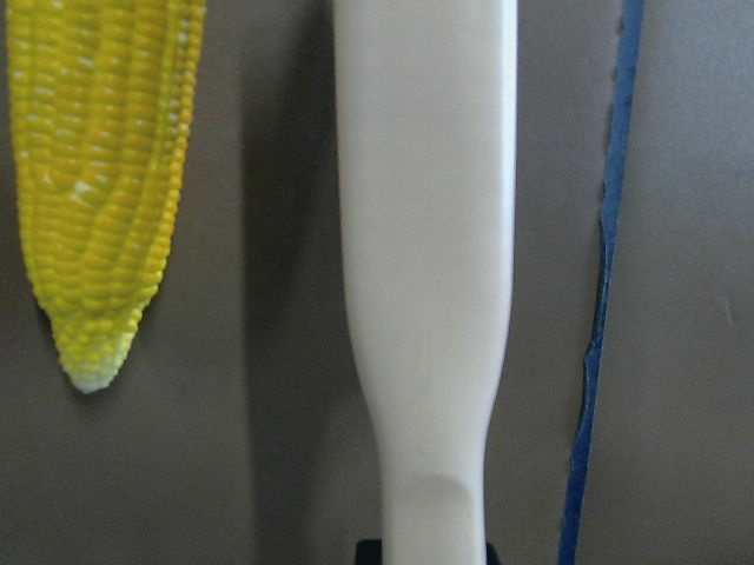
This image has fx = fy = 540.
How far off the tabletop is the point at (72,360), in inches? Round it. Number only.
1
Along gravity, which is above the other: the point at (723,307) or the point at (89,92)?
point at (89,92)
